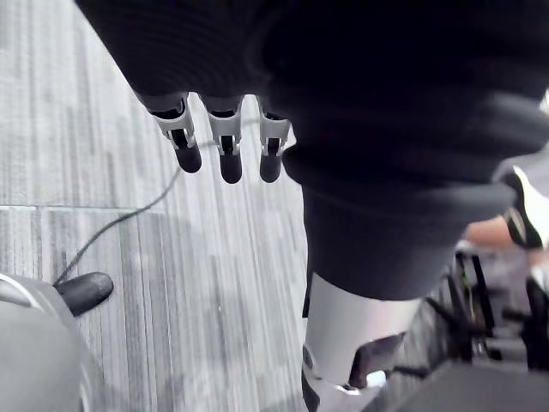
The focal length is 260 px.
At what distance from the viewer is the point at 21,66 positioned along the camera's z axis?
530mm

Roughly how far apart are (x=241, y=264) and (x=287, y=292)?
0.174m

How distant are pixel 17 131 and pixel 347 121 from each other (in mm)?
722

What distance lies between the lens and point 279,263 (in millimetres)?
782

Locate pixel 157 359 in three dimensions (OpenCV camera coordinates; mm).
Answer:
(-274, 317, 566)

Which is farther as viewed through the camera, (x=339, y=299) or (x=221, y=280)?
(x=221, y=280)

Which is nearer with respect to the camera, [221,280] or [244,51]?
[244,51]

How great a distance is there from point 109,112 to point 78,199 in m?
0.216

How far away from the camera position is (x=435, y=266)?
80 mm

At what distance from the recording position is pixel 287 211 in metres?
0.833

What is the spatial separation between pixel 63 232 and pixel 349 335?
633mm

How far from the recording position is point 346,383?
0.115m

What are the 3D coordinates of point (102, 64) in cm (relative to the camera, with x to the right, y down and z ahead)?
(-42.9, -35.5, 61.4)

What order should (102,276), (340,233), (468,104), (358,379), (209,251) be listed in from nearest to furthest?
(468,104)
(340,233)
(358,379)
(102,276)
(209,251)

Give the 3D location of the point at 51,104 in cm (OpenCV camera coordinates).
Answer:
(-49.5, -23.5, 54.9)

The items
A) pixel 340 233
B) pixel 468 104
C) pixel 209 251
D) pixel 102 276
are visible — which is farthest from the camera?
pixel 209 251

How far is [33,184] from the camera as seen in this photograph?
1.668ft

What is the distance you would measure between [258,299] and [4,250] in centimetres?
54.5

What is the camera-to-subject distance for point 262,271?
0.750 meters

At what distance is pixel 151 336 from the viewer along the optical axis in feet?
1.882

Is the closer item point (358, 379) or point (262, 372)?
point (358, 379)

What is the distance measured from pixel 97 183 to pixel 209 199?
25.0cm

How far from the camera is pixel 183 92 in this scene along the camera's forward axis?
0.296 ft
